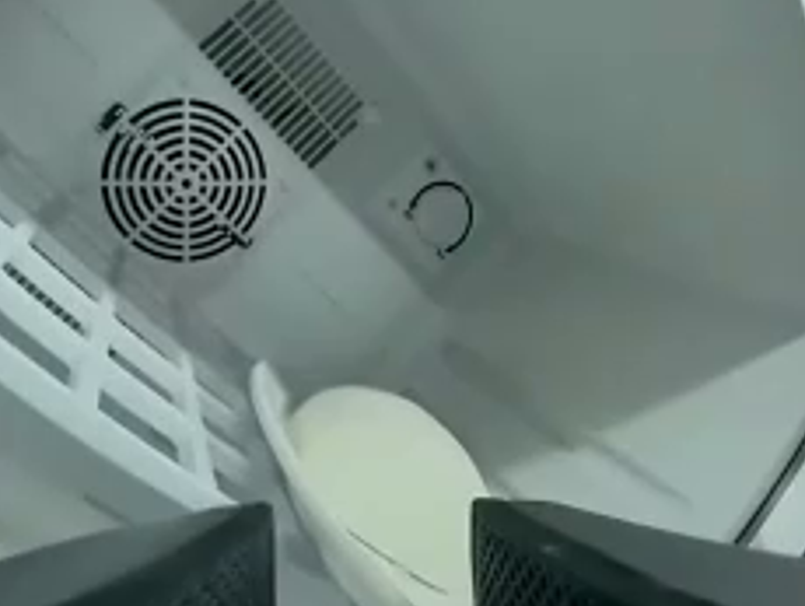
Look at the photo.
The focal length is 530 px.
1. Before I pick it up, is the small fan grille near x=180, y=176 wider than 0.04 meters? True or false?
True
